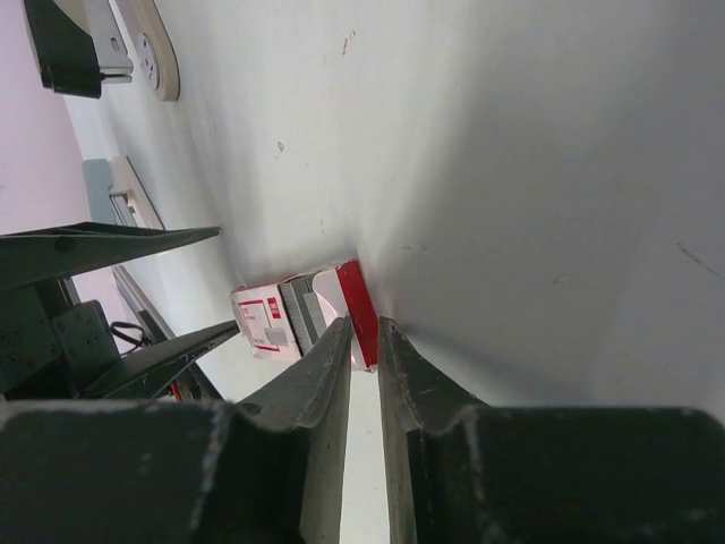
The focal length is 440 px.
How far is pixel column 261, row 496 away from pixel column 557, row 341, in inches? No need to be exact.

About 3in

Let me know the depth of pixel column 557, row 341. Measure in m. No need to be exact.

About 0.10m

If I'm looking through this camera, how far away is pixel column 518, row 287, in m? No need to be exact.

About 0.11m

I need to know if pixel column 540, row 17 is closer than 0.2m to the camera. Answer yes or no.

Yes

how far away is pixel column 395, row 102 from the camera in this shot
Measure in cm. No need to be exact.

About 12cm

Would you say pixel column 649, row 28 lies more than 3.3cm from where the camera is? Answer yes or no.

Yes

